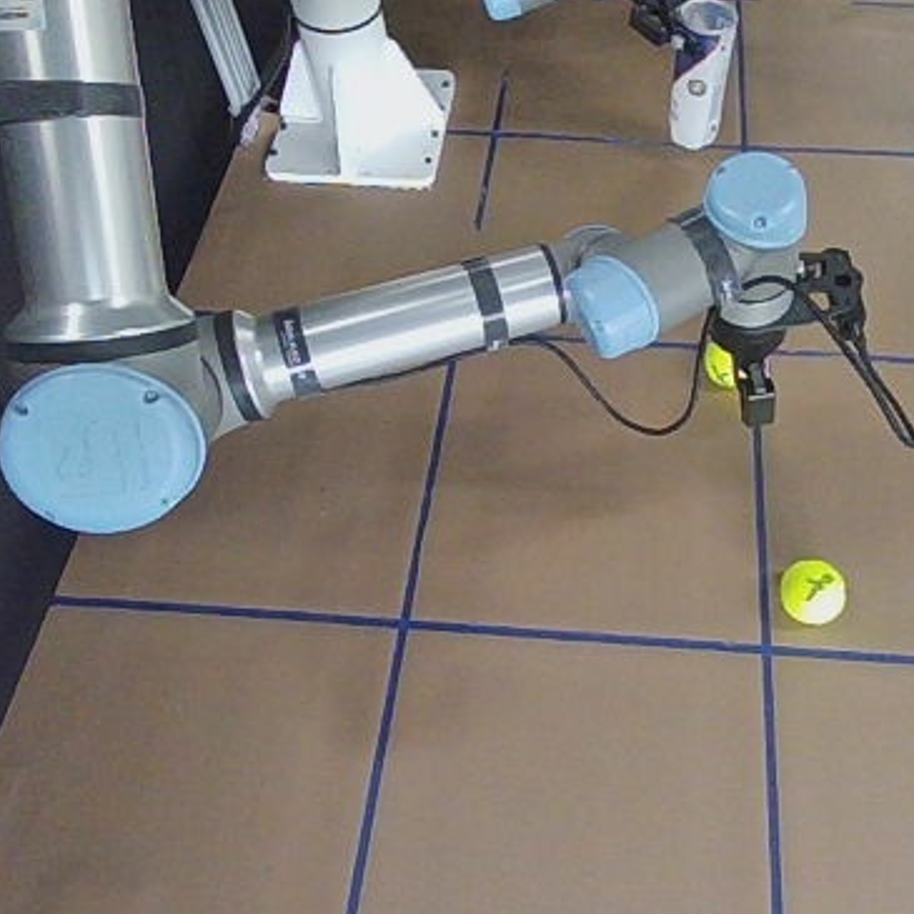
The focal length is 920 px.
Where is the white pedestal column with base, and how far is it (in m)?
(354, 111), 1.372 m
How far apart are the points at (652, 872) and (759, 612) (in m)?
0.288
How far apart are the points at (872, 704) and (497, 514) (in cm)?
46.1
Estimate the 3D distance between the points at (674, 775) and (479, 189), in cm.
86.5
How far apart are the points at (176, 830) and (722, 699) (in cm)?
56.0
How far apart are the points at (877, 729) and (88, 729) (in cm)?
81.7
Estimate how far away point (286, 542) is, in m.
1.078
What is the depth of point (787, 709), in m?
0.969
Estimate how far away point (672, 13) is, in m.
1.261
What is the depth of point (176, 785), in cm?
92.9
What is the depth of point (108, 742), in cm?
95.1
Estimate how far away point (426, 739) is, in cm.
95.2
